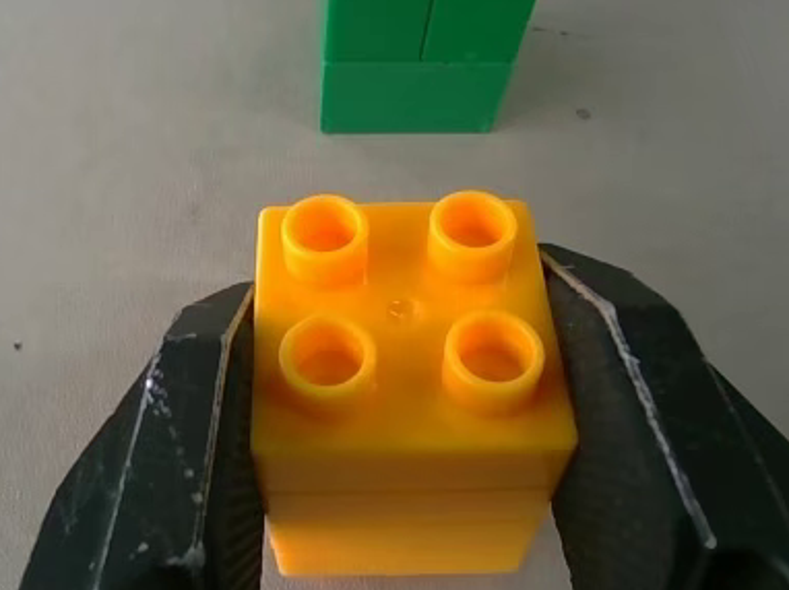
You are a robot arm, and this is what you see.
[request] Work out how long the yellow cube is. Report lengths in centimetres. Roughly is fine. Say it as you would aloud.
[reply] four centimetres
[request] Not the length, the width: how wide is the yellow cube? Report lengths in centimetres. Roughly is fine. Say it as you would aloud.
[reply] three centimetres
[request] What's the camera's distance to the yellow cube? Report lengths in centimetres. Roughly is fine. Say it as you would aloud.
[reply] eight centimetres
